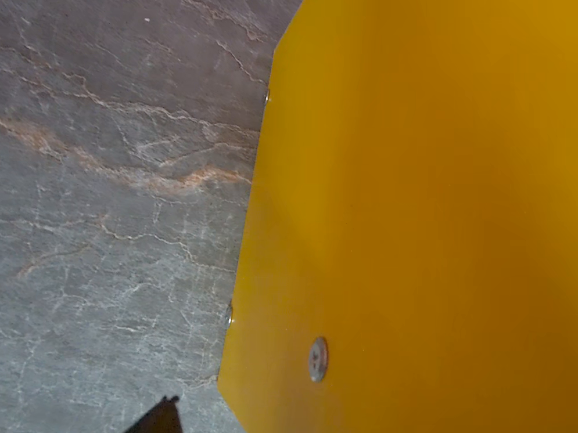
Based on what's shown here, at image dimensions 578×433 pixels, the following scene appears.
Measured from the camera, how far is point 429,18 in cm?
9.1

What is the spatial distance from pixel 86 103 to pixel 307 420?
0.195 m

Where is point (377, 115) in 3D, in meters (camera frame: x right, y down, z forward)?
(0.026, -0.027, 0.109)

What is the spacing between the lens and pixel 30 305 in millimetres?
218

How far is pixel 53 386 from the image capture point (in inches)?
8.55

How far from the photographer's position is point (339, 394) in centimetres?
10.2

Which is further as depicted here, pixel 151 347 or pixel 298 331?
pixel 151 347

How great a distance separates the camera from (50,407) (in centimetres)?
21.6

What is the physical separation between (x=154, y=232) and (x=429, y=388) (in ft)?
0.630

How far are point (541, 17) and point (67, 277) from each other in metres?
0.229

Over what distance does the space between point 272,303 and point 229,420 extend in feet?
0.348

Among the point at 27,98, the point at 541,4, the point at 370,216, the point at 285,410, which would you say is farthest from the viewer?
the point at 27,98

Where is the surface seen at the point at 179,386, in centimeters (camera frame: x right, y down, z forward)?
(-5.4, 8.4, 23.2)

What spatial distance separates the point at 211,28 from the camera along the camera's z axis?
25.9cm

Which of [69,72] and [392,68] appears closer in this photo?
[392,68]

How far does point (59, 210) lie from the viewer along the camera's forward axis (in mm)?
226

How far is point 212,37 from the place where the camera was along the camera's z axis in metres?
0.259

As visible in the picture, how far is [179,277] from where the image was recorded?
238 millimetres

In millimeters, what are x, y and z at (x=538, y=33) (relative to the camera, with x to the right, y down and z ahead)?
(44, -30, 60)

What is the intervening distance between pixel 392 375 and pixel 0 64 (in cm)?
23.7

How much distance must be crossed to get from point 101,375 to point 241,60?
0.599 feet

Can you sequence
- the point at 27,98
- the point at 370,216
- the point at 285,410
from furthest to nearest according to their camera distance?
1. the point at 27,98
2. the point at 285,410
3. the point at 370,216

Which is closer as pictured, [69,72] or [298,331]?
[298,331]
